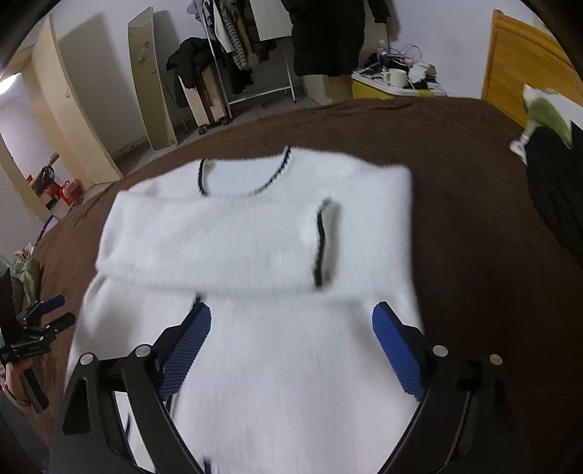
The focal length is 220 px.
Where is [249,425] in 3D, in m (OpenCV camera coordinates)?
(-0.040, 0.174, 0.166)

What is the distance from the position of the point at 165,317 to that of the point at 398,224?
0.306 m

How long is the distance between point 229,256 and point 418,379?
257 millimetres

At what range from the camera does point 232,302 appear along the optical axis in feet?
0.813

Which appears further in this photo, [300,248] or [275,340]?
[300,248]

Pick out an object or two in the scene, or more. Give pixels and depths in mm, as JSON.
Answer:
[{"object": "white fuzzy cardigan", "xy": [255, 292], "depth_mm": 250}, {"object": "round neckline", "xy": [244, 175], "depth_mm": 371}, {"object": "brown bed cover", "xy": [456, 219], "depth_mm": 259}]

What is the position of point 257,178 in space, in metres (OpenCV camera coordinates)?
(-0.056, -0.113, 0.361)

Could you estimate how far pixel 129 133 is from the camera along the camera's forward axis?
1702 millimetres

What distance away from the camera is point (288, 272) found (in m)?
0.256

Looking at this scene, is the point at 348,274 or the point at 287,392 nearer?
the point at 287,392

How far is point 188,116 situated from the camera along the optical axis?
66.32 inches

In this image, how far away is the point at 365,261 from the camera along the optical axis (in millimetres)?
232

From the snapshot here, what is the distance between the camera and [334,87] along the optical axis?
1.249 m

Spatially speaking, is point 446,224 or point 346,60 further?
point 346,60

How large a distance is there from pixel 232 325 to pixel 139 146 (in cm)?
255.2

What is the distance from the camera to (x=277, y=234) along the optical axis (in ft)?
0.945

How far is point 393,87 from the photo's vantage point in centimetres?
83.9

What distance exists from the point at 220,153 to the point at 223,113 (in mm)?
1504
